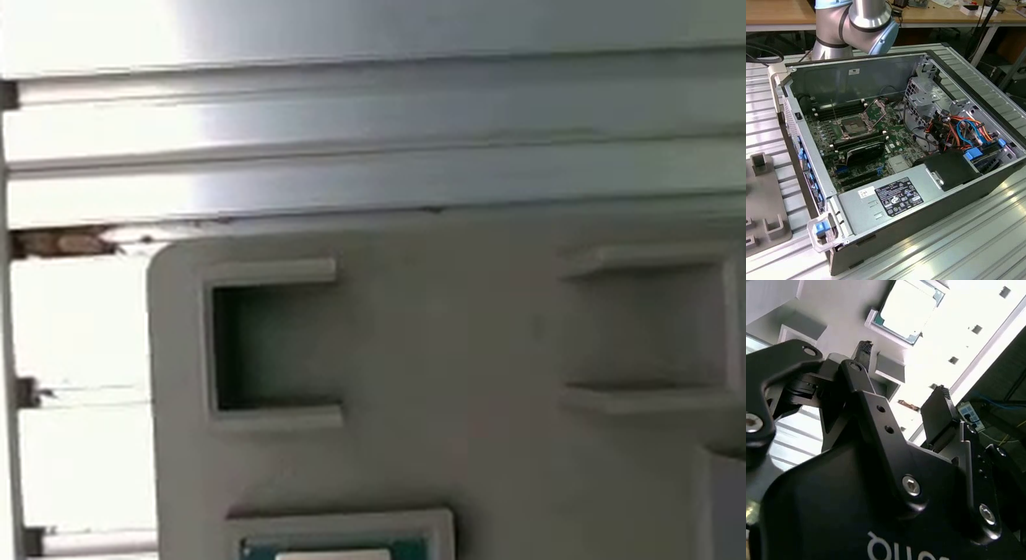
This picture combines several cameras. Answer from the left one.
- camera to the white fixture plate at (614, 522) distance pls
Measure in cm.
- 27.3 centimetres
- Depth estimate for pixel (373, 103), please. Measure in cm.
- 28.1 centimetres
- What is the distance between pixel (572, 217) and the white fixture plate at (614, 522), measured point to point in cm?
- 8.2 centimetres
- Distance of pixel (105, 293) from the lens in cm?
- 27.2 centimetres
- Depth of the ribbed desk at (511, 1) from the viewer in cm?
- 28.5 centimetres
- Next, the distance between pixel (487, 238) and the ribbed desk at (511, 1). Measure in cm.
- 6.5 centimetres
